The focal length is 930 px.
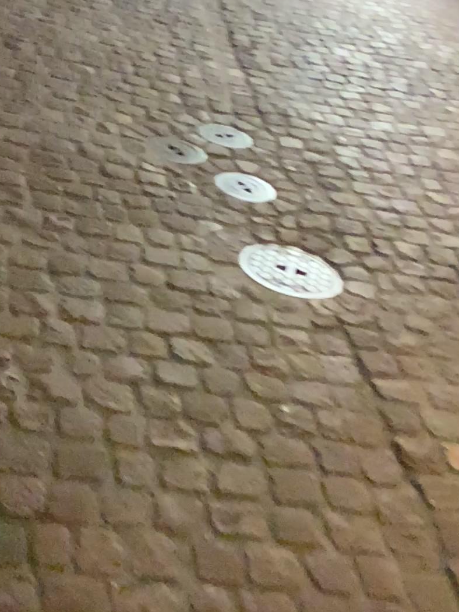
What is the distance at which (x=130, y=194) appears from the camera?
2771mm

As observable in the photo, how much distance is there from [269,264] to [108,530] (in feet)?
3.86

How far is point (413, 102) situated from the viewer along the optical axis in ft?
13.8

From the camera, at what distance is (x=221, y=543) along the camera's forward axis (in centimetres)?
167

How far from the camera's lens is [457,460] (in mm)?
2046

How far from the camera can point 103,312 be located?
2.20 meters

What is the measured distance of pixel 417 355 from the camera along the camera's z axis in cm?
239

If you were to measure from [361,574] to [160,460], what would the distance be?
1.42 ft

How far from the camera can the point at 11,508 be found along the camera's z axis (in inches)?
63.3

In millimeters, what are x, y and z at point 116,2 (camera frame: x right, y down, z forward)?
(-547, -1476, 4452)

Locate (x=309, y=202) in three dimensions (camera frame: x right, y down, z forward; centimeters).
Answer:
(26, -34, 306)

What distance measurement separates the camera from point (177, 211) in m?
2.77

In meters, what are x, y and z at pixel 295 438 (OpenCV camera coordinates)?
(0.14, 0.28, 1.98)

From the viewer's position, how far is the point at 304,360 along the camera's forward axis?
2.25 m

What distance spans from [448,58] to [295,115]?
1.68 meters

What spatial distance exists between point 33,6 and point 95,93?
933 mm
